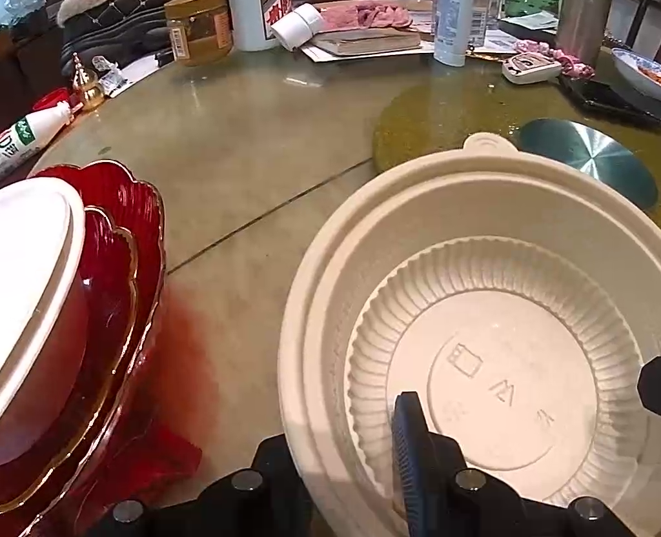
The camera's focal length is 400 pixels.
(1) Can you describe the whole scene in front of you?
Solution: A cream disposable bowl sits close to the black gripper on a cluttered, shiny table. To the left are stacked red dishes with scalloped, gold-edged rims and a white-topped container. Bottles, a jar, papers and other small items are spread along the far side.
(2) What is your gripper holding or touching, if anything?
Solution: The rim of a cream bowl, it seems
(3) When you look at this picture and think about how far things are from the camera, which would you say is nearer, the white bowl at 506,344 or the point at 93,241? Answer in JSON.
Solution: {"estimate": "white bowl at 506,344"}
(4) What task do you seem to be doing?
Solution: Moving or stacking dishes on a table
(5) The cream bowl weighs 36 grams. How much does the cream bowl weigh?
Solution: The cream bowl weighs 36 grams.
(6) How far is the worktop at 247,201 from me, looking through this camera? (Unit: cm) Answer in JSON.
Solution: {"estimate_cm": 26.8}
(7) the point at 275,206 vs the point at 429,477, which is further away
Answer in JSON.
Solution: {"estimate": "point at 275,206"}
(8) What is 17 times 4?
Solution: 68
